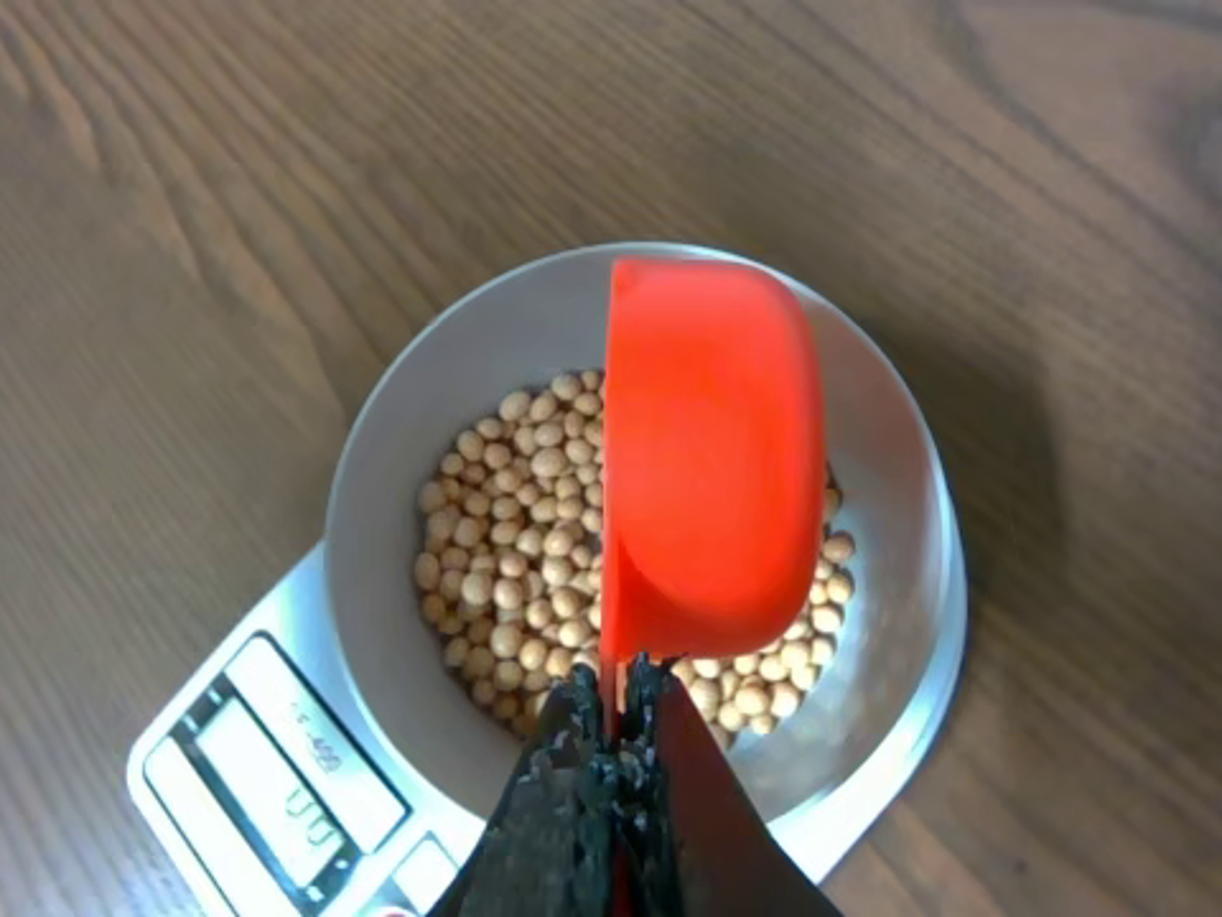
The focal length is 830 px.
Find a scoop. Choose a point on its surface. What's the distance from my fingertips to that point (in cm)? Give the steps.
Where the fingertips would meet: pixel (591, 757), depth ≈ 9.5 cm
Scoop: pixel (716, 449), depth ≈ 10.6 cm
Forward = object depth - fingertip depth = 10.6 - 9.5 = 1.1 cm
Right of the fingertips ≈ 1.6 cm
Down from the fingertips ≈ -3.5 cm
Total distance = sqrt(forward^2 + right^2 + down^2) = sqrt(1.1^2 + 1.6^2 + (-3.5)^2) = 4.0 cm
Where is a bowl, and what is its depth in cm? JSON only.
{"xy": [518, 332], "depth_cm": 18.6}
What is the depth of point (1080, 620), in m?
0.214
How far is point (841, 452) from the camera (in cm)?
18.0
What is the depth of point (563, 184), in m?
0.283
